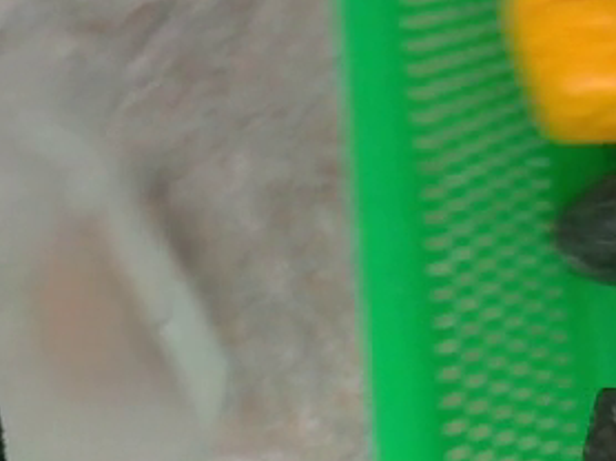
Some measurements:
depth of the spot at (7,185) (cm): 48.8
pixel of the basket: (373,255)
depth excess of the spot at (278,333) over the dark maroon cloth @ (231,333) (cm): Not found
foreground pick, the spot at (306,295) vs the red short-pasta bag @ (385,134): Not in frame
